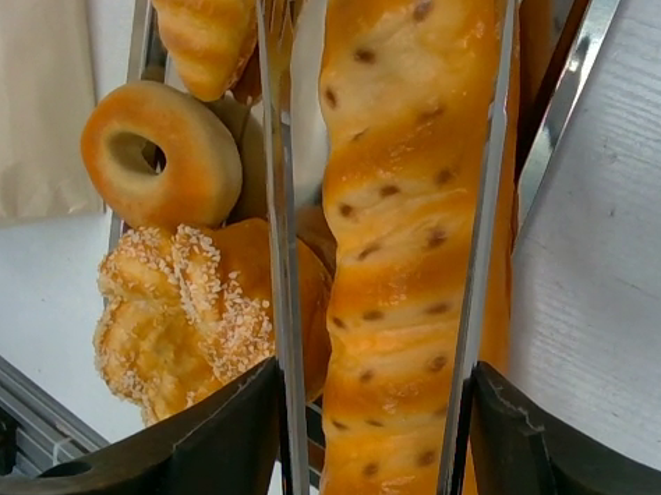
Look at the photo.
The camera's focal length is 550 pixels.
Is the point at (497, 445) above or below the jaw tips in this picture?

Below.

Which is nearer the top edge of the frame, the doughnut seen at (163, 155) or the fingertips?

The doughnut seen at (163, 155).

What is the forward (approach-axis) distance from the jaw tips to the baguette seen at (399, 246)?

Approx. 77 mm.

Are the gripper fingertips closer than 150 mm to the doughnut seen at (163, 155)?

No

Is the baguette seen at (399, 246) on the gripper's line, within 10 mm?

No

